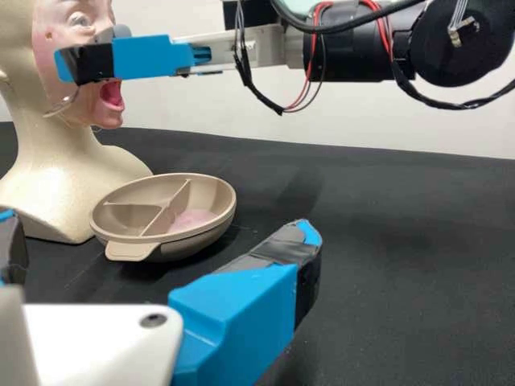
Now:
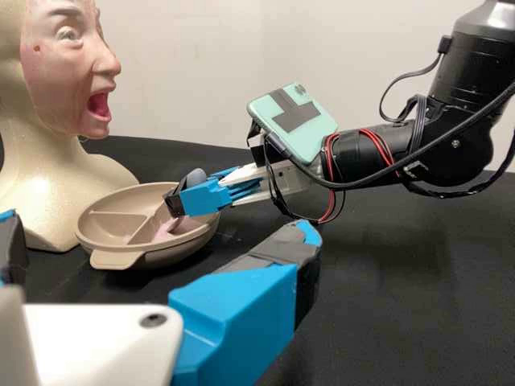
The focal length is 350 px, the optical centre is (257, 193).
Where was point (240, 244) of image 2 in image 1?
[256, 236]
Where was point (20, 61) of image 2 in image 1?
[32, 48]
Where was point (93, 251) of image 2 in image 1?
[108, 242]
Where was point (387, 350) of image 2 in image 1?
[416, 347]
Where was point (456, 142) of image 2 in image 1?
moved
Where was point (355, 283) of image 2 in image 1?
[379, 277]
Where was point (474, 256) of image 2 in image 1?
[506, 249]
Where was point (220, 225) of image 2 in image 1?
[237, 217]
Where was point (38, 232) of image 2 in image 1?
[52, 224]
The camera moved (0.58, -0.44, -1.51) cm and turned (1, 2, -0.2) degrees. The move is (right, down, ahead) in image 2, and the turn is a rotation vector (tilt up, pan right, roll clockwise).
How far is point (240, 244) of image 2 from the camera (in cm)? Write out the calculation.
In image 1: (256, 236)
Lens distortion: small
With the camera's turn undone = (256, 236) rotated by (-1, -2, 0.2) degrees = (244, 242)
Disparity in x = 244 - 240 = 4 px, too small to triangulate
Depth ≈ 43.6 cm
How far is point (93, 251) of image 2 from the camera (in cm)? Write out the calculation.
In image 1: (108, 242)
Lens distortion: small
With the camera's turn undone = (108, 242) rotated by (-1, -2, 0.2) degrees = (93, 249)
Disparity in y = 249 - 251 = -2 px, too small to triangulate
Depth ≈ 35.9 cm
